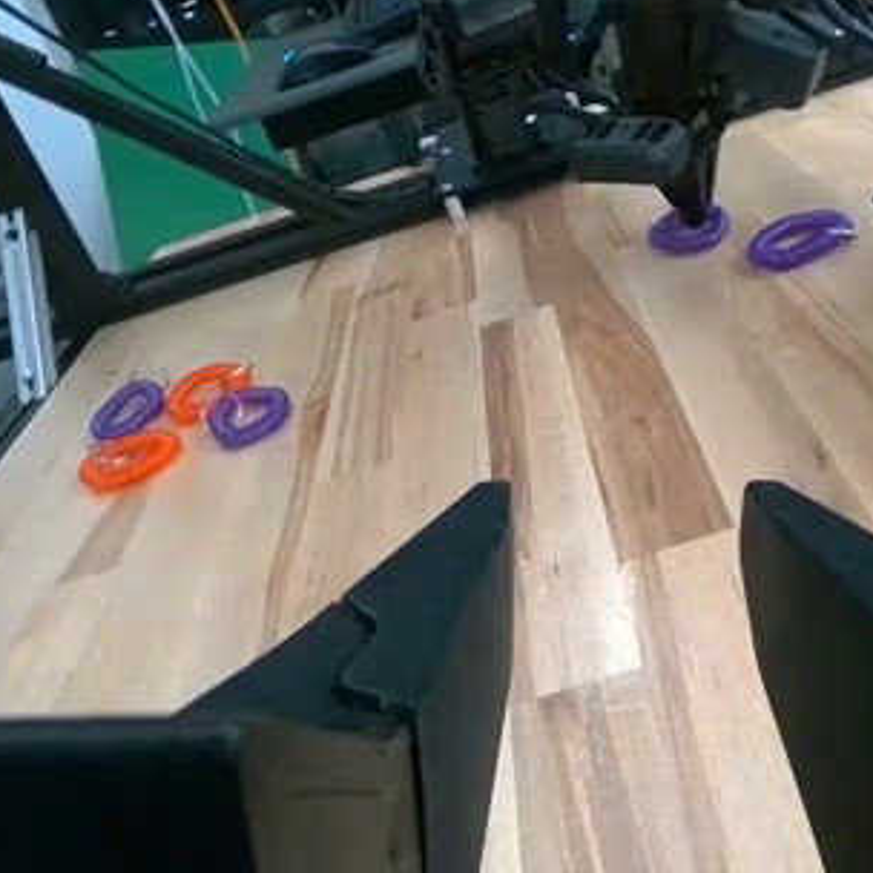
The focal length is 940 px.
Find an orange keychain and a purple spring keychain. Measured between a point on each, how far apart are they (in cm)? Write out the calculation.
Orange keychain: pixel (228, 374), depth ≈ 56.3 cm
Purple spring keychain: pixel (239, 432), depth ≈ 50.1 cm
Difference in the image plane ≈ 4.1 cm
Depth difference = 56.3 − 50.1 = 6.2 cm
Distance = √(difference in the image plane² + depth difference²) = √(4.1² + 6.2²) = 7.4 cm
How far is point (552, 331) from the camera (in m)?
0.505
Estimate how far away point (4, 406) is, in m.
0.668
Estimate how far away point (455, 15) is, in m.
0.638
